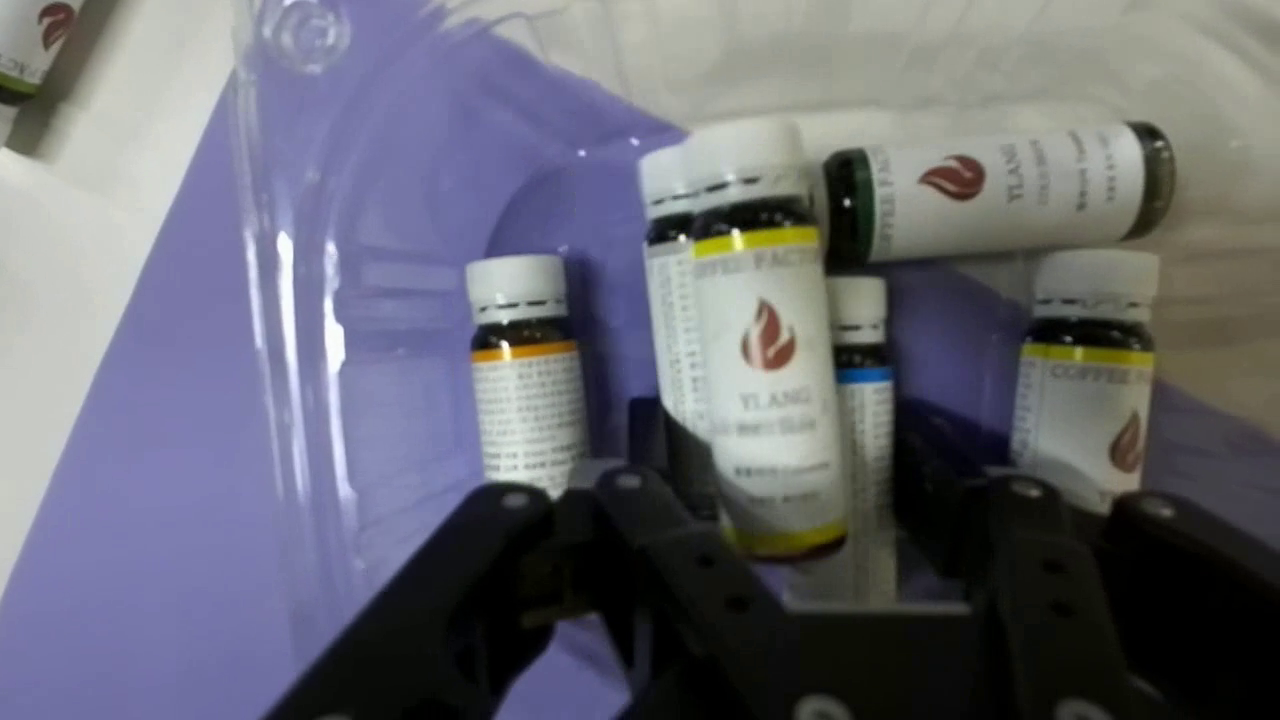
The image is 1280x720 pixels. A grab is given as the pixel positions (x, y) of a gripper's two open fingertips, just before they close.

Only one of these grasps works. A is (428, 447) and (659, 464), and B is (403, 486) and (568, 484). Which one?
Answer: A

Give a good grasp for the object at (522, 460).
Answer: [[444, 366], [633, 357]]

